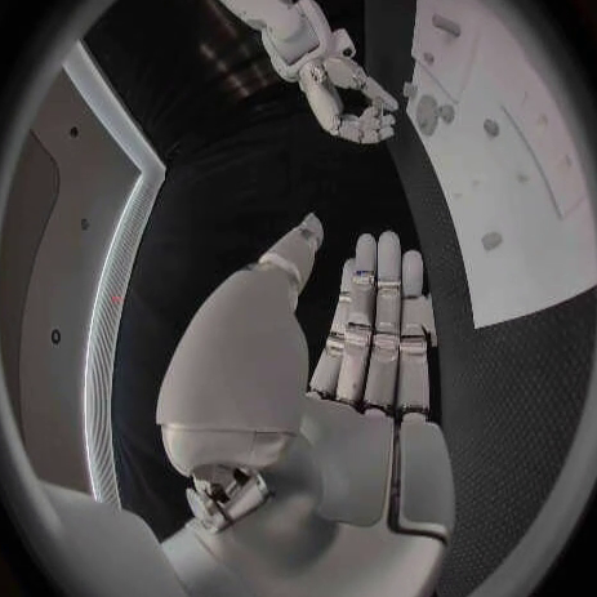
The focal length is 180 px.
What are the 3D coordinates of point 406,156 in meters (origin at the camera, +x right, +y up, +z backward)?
(0.259, 0.272, -0.315)

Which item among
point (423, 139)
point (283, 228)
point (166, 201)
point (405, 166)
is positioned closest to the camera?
point (423, 139)

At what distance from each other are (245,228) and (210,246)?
21.2cm

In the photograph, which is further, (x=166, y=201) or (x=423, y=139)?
(x=166, y=201)

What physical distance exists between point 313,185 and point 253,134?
2.348 ft

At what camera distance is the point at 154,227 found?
3.458 feet

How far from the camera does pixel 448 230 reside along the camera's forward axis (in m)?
0.22

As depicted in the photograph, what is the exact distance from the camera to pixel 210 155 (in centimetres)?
112.7

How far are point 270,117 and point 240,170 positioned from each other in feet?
1.73

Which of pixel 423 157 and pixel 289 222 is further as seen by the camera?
pixel 289 222

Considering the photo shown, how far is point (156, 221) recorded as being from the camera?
1.07 metres

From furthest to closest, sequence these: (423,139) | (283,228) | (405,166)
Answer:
(283,228)
(405,166)
(423,139)

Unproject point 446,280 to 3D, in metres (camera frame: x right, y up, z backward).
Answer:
(0.260, 0.025, -0.239)

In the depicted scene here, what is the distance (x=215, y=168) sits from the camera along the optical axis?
1.06m

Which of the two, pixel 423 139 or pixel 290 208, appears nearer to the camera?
pixel 423 139

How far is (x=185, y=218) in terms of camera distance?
3.216 ft

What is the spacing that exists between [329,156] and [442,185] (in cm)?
81.9

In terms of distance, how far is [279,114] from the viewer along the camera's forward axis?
1080 mm

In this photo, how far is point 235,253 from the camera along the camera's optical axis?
80.8cm

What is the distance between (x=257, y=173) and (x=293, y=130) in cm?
38.5

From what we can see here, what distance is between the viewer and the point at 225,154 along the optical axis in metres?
1.08

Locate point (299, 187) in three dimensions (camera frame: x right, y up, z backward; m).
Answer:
(0.006, 0.461, -0.835)

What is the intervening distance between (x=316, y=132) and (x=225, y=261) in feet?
2.88
